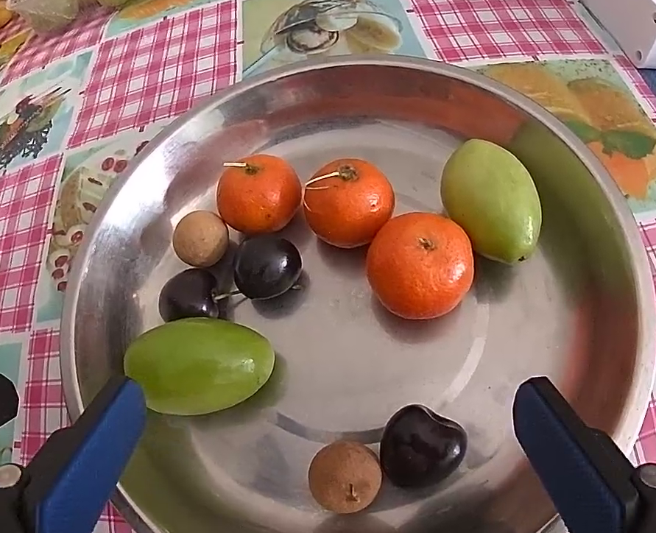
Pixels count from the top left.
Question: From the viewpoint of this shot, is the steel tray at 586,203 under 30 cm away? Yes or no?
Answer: yes

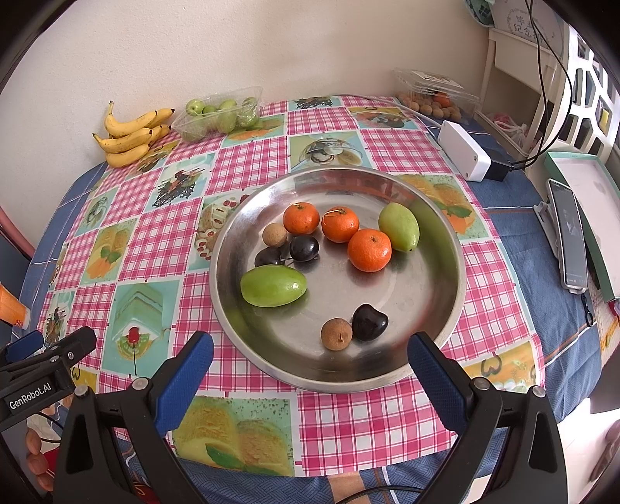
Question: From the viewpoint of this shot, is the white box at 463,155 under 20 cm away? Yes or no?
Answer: no

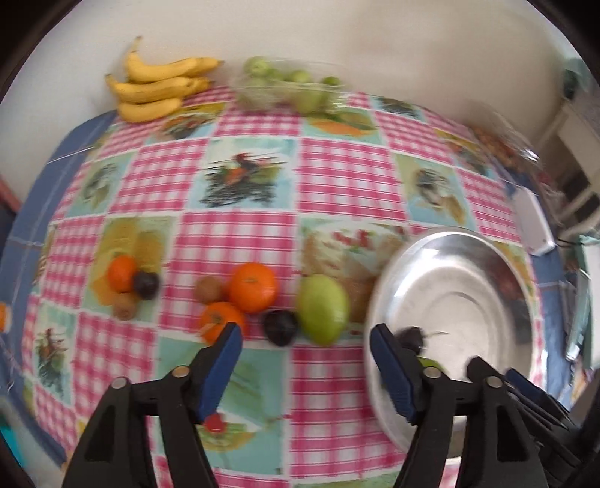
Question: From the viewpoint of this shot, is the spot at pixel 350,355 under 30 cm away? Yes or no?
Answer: yes

